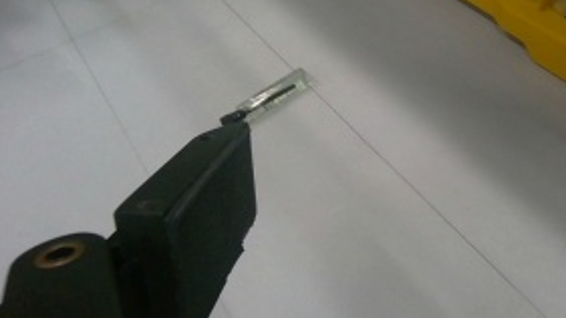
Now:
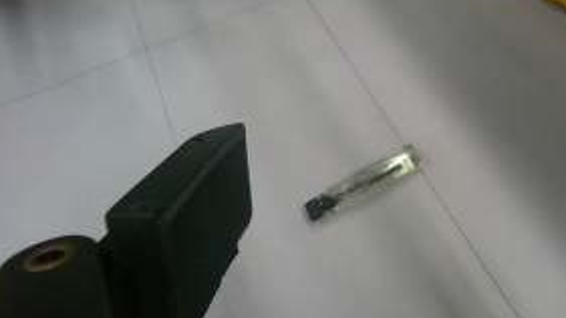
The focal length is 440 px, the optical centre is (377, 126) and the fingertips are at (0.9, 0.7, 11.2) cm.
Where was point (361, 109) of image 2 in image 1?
[260, 54]
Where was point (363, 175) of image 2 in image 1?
[265, 95]
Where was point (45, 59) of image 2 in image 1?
out of view
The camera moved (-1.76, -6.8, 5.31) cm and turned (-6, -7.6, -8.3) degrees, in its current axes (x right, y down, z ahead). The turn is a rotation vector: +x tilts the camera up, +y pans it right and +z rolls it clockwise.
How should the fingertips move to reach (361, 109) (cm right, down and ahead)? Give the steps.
In image 1: (260, 54)
Lens distortion: small
Corrected for the turn = (260, 54) rotated by (6, 7.6, 8.3) degrees = (333, -4)
Shift in y = -4 - 109 = -113 px
Pixels from centre = -4 - 126 = -130 px
Depth = (focal length * move down - pixels from centre * move ahead) / shift = (440 * (-6.8) - (-130) * 5.31) / (-113) = (-2992 - (-690.3)) / (-113) = -2301.7 / (-113) = 20.4 cm
Right of the camera = (x - centre x) * depth / focal length = (361 - 377) * 20.4 / 440 = -0.7 cm
Down from the camera = (y - centre y) * depth / focal length = (109 - 126) * 20.4 / 440 = -0.8 cm
Offset = (right, down, depth) - fingertips = (-0.7, -0.8, 20.4) - (0.9, 0.7, 11.2) = (-1.6, -1.5, 9.2) cm
Would the fingertips close on that exact spot? no
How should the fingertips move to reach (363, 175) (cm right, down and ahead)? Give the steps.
In image 1: (265, 95)
Lens distortion: small
Corrected for the turn = (265, 95) rotated by (6, 7.6, 8.3) degrees = (333, 38)
Shift in y = 38 - 175 = -137 px
Pixels from centre = 38 - 126 = -88 px
Depth = (focal length * move down - pixels from centre * move ahead) / shift = (440 * (-6.8) - (-88) * 5.31) / (-137) = (-2992 - (-467.28)) / (-137) = -2524.72 / (-137) = 18.4 cm
Right of the camera = (x - centre x) * depth / focal length = (363 - 377) * 18.4 / 440 = -0.6 cm
Down from the camera = (y - centre y) * depth / focal length = (175 - 126) * 18.4 / 440 = 2.0 cm
Offset = (right, down, depth) - fingertips = (-0.6, 2.0, 18.4) - (0.9, 0.7, 11.2) = (-1.5, 1.3, 7.2) cm
Would the fingertips close on that exact spot? no
